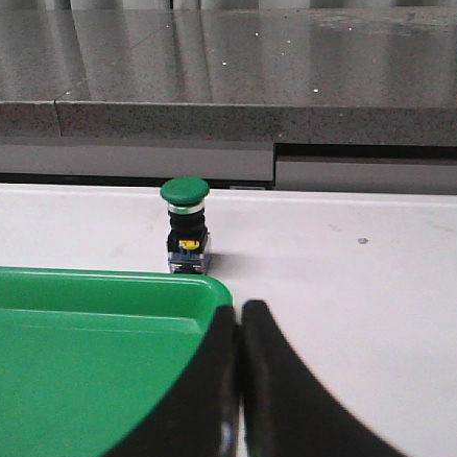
(1) Measure the gap from the fingertips to the green button located at column 187, row 190.
Solution: 28.2 centimetres.
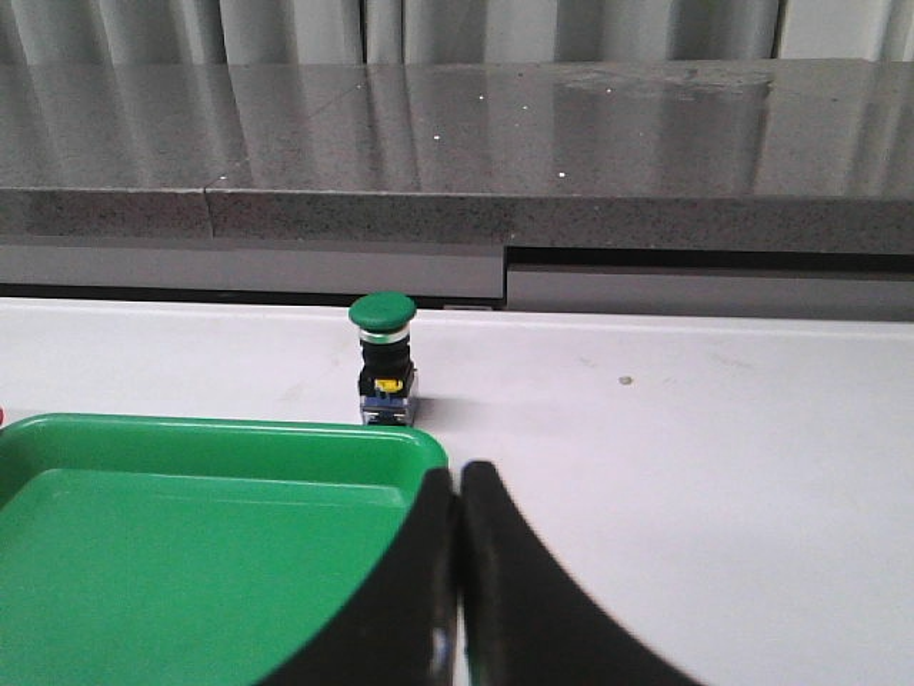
(2) Measure the gap from the fingertips to the green button located at column 379, row 313.
Solution: 28.0 centimetres.
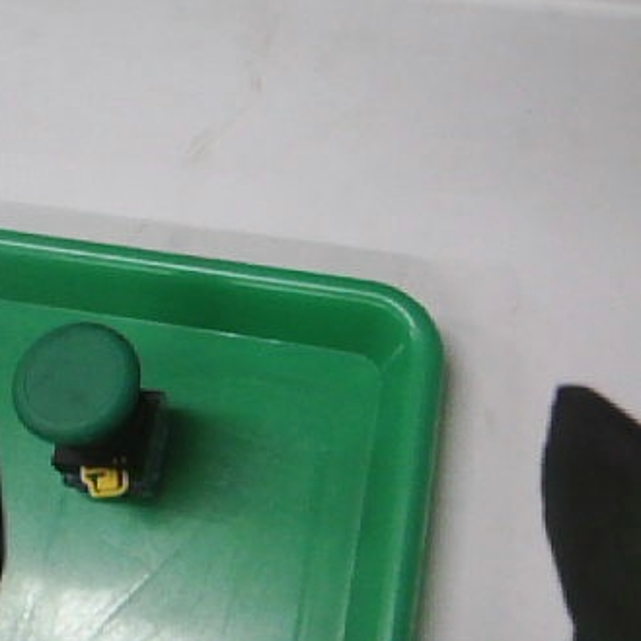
(3) Measure the gap from the fingertips to the green button located at column 78, row 378.
Solution: 17.9 centimetres.
